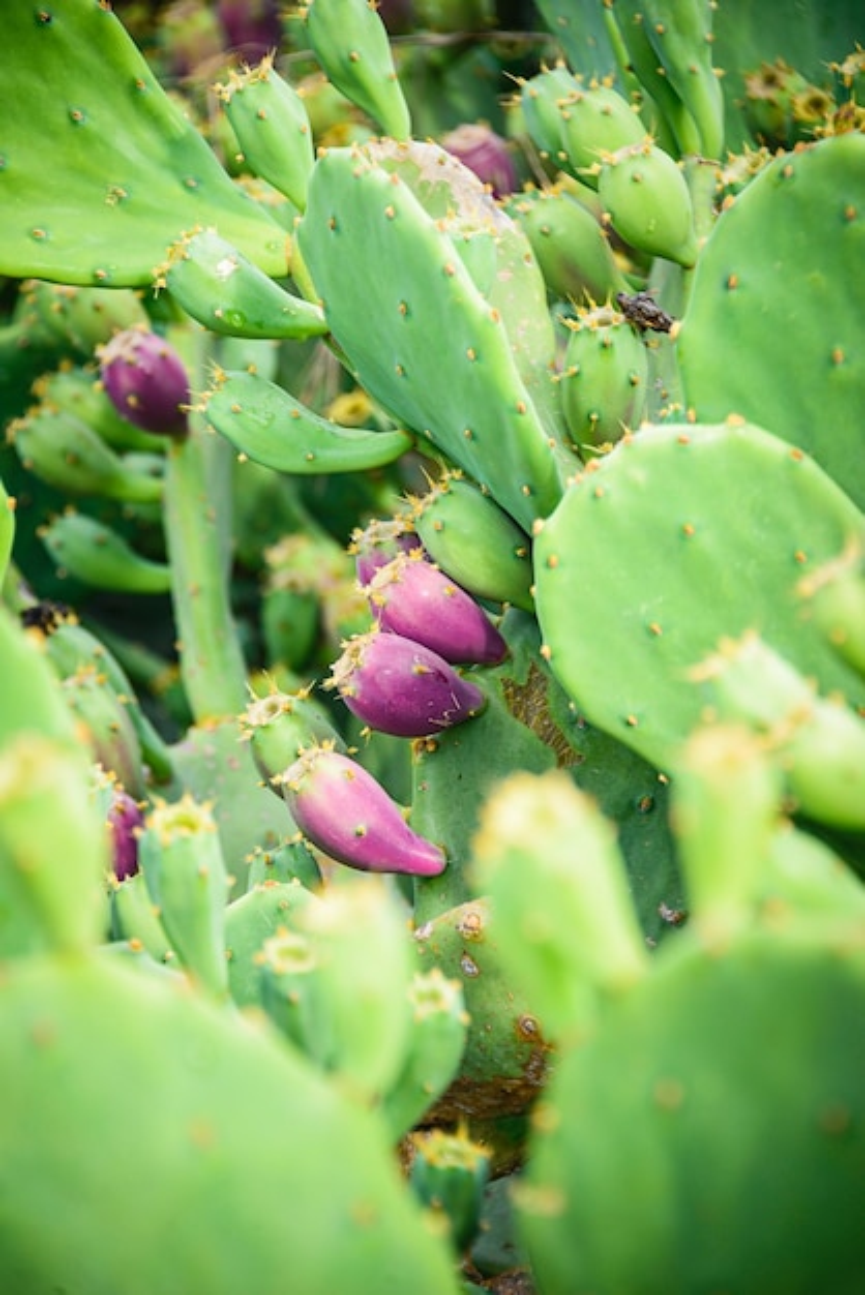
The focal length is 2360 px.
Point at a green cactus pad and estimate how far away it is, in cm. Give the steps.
Pixel: (423, 323)
Opposite edges: (323, 158), (539, 514)
Size in the image = sqrt((539 - 323)^2 + (514 - 158)^2) = 416 px
Physical size: about 14.5 cm
Depth = focal length * physical size / size in the image = 2360 * 14.5 / 416 = 82.3 cm
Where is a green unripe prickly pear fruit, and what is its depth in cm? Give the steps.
Pixel: (189, 886)
Opposite edges: (172, 805), (216, 996)
Size in the image = sqrt((216 - 172)^2 + (996 - 805)^2) = 196 px
Physical size: about 5.6 cm
Depth = focal length * physical size / size in the image = 2360 * 5.6 / 196 = 67.4 cm
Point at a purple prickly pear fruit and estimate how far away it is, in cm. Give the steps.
Pixel: (354, 818)
Opposite edges: (290, 766), (435, 876)
Size in the image = sqrt((435 - 290)^2 + (876 - 766)^2) = 182 px
Physical size: about 6.4 cm
Depth = focal length * physical size / size in the image = 2360 * 6.4 / 182 = 83.0 cm
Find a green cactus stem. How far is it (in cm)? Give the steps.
Pixel: (201, 561)
Opposite edges: (189, 338), (214, 718)
Size in the image = sqrt((214 - 189)^2 + (718 - 338)^2) = 381 px
Physical size: about 18.3 cm
Depth = focal length * physical size / size in the image = 2360 * 18.3 / 381 = 113.4 cm
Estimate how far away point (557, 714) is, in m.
0.855
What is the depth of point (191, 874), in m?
0.669
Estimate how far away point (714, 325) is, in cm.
79.7
